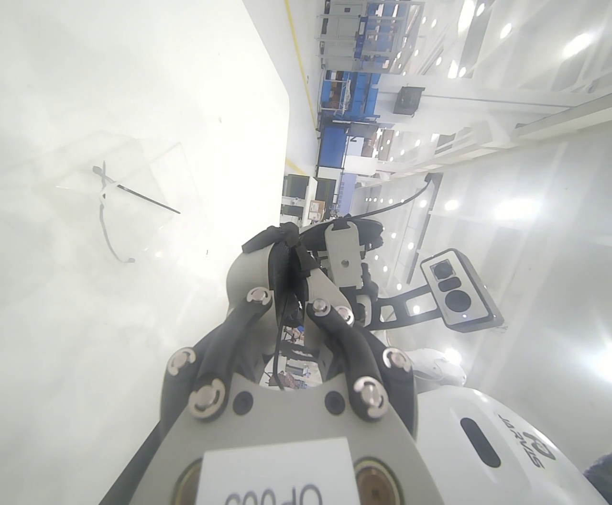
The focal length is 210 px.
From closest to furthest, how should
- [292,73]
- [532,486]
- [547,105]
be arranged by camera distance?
1. [532,486]
2. [292,73]
3. [547,105]

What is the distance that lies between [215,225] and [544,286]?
18.143 feet

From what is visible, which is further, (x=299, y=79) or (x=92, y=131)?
(x=299, y=79)

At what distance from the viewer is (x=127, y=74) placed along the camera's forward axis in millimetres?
185

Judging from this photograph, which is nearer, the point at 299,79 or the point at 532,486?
the point at 532,486

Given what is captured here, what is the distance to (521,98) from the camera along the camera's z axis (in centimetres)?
405.2

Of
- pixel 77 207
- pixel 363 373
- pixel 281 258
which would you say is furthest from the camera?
pixel 77 207

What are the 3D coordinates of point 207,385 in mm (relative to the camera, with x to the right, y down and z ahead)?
(-25, 39, 62)

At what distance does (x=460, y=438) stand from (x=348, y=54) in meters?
5.480

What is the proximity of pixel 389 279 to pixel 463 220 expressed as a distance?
95.44 inches

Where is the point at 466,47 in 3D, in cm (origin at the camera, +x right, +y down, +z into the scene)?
(343.6, -404.9, 424.8)

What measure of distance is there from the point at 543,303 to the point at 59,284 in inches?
223.02

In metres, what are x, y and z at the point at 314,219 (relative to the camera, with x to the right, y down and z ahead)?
(0.229, -0.363, 2.437)

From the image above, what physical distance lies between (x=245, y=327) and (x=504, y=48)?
6.836 meters

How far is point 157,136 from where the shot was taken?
22.5 cm

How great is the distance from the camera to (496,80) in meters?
4.184

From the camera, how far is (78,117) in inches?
6.12

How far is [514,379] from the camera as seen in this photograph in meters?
3.819

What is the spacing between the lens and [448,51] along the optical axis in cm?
433.3

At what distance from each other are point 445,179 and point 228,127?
6564 mm

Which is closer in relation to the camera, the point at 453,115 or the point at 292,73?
the point at 292,73

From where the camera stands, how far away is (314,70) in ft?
12.752

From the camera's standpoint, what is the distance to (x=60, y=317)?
163 mm
